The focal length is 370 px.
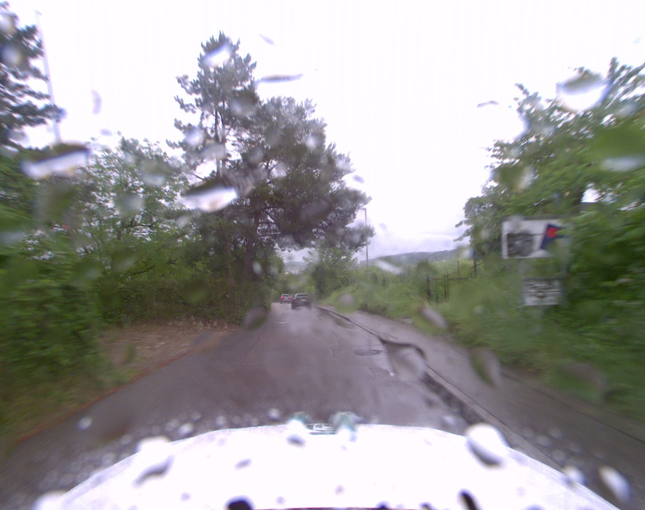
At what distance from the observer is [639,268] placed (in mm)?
5150

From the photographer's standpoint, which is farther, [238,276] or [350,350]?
[238,276]

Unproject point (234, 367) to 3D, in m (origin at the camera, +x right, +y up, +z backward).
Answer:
(-1.70, -2.16, -6.89)

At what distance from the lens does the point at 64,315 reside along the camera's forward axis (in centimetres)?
531

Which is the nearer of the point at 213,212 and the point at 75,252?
the point at 75,252

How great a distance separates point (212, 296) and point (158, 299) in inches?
87.2

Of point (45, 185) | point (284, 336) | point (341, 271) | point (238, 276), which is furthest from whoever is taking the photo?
point (341, 271)

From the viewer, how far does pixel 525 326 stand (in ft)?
20.9

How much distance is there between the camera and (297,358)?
7.69 meters

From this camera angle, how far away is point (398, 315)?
1644 centimetres

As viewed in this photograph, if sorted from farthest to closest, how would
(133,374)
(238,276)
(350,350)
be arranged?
(238,276) → (350,350) → (133,374)

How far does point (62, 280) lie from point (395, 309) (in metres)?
13.9

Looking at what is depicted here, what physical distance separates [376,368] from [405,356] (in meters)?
1.01

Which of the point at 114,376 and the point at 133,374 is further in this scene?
the point at 133,374

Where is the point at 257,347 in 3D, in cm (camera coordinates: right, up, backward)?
(-174, -242, -954)

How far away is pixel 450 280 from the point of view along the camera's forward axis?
1874cm

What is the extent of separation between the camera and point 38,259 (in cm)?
563

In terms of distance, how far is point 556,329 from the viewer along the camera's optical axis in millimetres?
6168

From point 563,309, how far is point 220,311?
39.8 feet

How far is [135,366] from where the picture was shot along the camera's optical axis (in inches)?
289

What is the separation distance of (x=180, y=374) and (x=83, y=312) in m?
1.87

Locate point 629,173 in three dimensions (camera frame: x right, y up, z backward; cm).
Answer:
(376, 97, -463)

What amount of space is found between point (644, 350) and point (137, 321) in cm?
1532
